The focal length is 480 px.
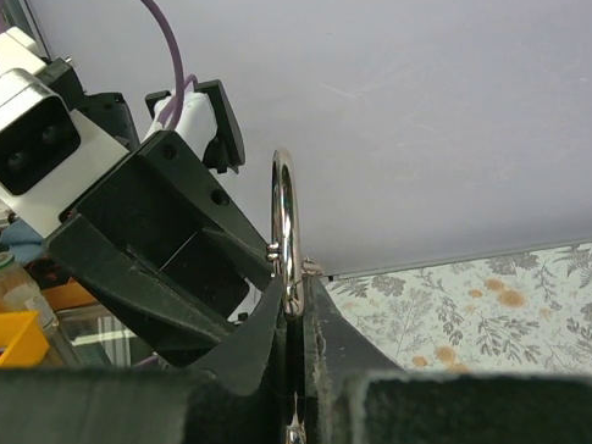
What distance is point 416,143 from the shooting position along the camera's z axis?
2.672 ft

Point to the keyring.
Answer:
(286,220)

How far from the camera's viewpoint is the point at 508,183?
2.797 feet

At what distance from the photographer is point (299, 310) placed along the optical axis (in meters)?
0.11

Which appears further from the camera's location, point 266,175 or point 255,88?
point 266,175

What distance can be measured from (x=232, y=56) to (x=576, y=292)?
0.65 metres

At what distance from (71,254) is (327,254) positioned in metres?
0.75

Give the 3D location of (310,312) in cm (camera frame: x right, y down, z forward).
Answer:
(0.3, 2.0, 10.7)

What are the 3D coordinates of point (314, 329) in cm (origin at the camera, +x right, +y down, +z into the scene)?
(0.4, 2.2, 9.7)

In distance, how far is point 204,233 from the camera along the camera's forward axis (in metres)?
0.25

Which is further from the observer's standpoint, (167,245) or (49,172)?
(167,245)

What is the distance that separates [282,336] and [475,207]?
33.51 inches

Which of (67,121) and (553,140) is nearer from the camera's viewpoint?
(67,121)

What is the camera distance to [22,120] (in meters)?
0.19

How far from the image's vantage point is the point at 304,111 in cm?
78.7

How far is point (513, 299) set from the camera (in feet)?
2.46

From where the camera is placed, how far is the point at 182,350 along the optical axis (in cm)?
23.0

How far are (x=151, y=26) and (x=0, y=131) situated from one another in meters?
0.59
